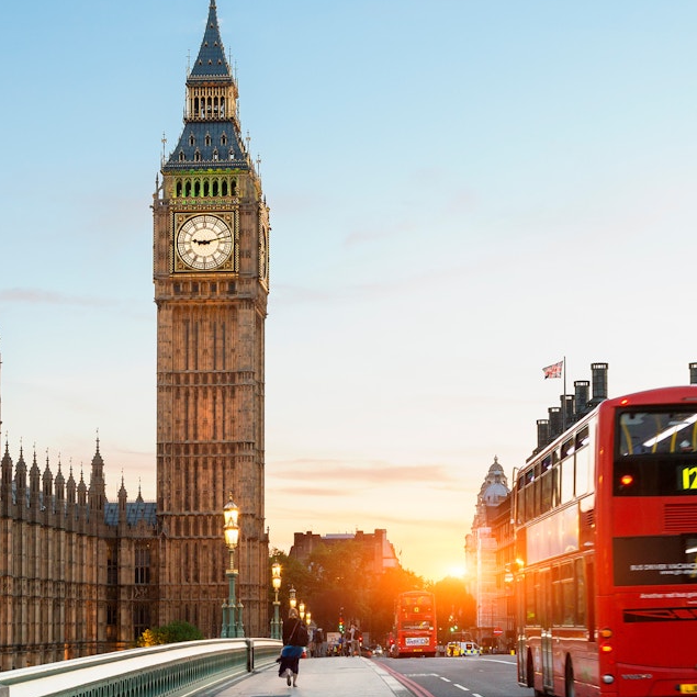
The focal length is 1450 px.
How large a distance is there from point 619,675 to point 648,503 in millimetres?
2337

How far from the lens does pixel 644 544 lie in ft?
62.5

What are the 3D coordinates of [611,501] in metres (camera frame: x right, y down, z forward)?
(3.44, 1.99, 19.02)

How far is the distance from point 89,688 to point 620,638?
23.0 feet

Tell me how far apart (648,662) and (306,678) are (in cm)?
1673

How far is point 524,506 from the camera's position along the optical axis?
26.8 m

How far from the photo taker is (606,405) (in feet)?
64.0

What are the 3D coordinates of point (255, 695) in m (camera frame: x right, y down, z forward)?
(-1.83, 6.82, 28.51)

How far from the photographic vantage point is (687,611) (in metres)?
19.3

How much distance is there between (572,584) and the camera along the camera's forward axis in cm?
2122

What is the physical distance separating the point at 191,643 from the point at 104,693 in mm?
11546

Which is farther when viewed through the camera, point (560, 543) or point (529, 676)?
point (529, 676)

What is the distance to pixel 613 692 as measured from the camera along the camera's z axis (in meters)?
19.3

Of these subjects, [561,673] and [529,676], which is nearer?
[561,673]

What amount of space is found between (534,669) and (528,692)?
301 centimetres

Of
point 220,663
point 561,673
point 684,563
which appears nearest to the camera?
point 684,563

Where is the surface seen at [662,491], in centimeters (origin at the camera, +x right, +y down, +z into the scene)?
(410, 186, 1903)

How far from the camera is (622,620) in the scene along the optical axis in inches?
760

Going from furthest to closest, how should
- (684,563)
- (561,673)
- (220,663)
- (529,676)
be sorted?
1. (220,663)
2. (529,676)
3. (561,673)
4. (684,563)

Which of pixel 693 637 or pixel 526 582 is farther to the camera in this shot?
pixel 526 582

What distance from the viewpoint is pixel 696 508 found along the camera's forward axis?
1901cm

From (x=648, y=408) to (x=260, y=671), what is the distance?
2790 centimetres

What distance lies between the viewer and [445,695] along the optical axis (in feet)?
91.5
